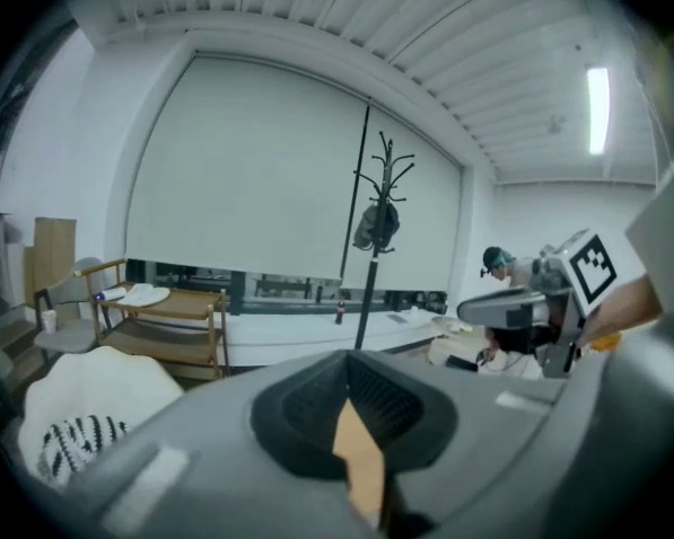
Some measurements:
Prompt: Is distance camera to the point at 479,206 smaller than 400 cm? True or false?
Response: True

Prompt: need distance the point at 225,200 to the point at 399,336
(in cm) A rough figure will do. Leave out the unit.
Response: 188

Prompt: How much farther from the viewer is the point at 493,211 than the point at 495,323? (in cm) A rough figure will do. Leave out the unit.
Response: 201

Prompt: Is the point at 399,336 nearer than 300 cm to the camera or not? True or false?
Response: True

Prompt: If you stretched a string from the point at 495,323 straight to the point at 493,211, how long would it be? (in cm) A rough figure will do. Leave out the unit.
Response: 334

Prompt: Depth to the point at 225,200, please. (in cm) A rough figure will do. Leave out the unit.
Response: 98

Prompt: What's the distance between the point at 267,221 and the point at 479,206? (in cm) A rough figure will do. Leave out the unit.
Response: 269

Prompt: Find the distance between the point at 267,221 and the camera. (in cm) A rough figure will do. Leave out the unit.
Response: 112

